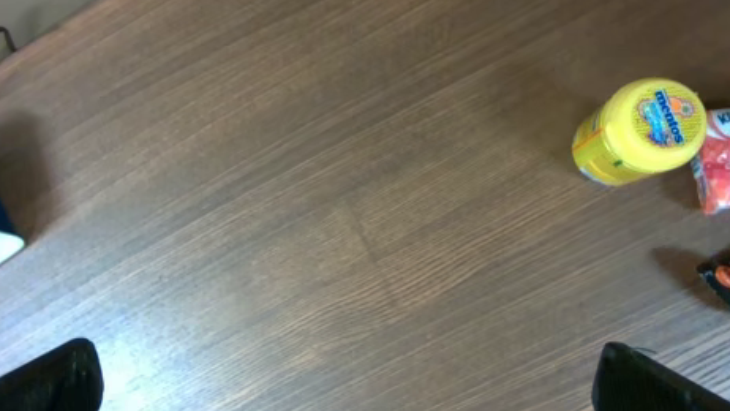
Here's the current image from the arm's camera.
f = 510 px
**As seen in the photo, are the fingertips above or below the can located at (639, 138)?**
below

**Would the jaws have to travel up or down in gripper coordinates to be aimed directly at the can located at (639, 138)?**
down

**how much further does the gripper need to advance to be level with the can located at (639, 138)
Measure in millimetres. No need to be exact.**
217 mm

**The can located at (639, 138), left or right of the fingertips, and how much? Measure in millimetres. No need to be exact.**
right: 173 mm

